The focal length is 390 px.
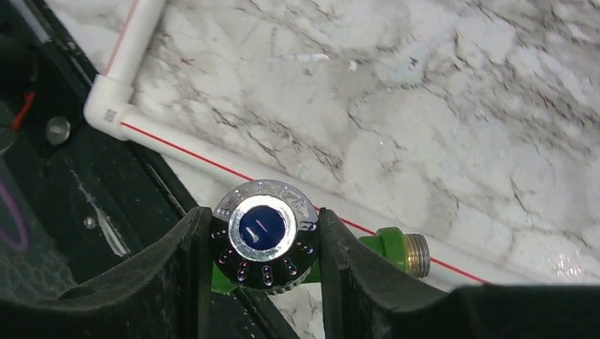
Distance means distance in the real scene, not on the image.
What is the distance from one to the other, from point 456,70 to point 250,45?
169mm

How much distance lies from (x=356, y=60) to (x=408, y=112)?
6.0cm

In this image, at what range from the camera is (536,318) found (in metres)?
0.033

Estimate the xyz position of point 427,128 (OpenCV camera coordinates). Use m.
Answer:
(0.095, -0.031, 0.298)

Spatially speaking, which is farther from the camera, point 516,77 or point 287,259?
point 516,77

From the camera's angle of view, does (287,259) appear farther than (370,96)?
No

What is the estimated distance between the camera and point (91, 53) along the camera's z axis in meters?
0.388

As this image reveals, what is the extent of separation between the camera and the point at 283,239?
5.03 inches

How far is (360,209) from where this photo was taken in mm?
294

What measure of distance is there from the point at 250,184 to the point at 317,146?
0.185 m

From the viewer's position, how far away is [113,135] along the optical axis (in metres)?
0.342

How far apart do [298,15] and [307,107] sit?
8.0cm

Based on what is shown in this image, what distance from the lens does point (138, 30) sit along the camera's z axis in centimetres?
34.6

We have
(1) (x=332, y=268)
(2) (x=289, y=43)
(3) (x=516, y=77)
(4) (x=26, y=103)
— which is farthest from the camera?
(4) (x=26, y=103)

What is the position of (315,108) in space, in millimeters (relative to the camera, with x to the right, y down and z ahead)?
(12, -50, 322)

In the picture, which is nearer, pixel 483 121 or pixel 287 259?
pixel 287 259

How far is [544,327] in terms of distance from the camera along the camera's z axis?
0.032 m

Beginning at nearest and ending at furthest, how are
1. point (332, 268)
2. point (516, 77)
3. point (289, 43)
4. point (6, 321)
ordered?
point (6, 321), point (332, 268), point (516, 77), point (289, 43)

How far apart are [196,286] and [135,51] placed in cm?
29.8

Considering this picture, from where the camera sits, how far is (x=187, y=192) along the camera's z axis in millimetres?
347

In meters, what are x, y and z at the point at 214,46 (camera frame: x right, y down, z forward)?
(-0.077, -0.111, 0.351)

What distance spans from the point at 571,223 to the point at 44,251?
1.477 ft

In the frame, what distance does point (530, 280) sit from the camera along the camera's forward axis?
27.1cm
